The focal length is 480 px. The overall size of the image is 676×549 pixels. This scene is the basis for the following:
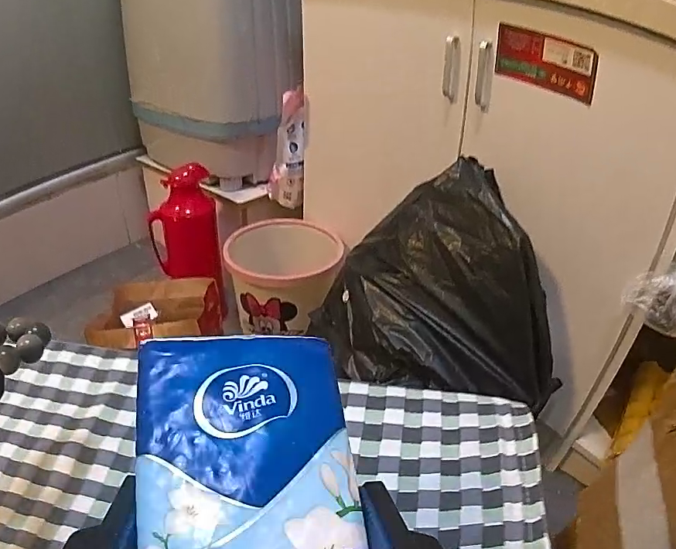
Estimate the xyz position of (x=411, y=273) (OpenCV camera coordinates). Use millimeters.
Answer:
(106, -4, 693)

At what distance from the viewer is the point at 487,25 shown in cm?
59.4

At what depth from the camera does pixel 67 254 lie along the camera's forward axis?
1225 millimetres

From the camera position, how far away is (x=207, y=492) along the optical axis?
0.295ft

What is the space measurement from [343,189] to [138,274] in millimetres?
668

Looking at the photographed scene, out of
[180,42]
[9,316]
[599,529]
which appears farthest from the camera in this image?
[9,316]

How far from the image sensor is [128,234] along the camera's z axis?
4.449ft

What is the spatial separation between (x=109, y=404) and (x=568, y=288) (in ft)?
2.10

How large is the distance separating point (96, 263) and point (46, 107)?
0.50 meters

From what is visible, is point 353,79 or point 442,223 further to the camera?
point 353,79

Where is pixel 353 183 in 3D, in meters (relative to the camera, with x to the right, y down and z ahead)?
(0.032, -0.173, 0.901)

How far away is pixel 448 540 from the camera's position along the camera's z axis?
0.587 feet

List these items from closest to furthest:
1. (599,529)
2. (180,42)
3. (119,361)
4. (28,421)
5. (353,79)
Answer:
(599,529) → (28,421) → (119,361) → (353,79) → (180,42)

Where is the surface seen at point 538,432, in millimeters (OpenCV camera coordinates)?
(373, 264, 779)

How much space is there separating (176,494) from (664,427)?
174mm

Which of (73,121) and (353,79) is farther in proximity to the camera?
(73,121)

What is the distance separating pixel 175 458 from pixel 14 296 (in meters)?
1.36

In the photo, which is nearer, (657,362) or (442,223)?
(442,223)

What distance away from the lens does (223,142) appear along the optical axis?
3.184 feet

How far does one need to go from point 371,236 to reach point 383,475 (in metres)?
0.59

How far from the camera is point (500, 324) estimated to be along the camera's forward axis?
0.62 metres

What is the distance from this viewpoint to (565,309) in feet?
2.21

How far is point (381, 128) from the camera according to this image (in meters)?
0.81
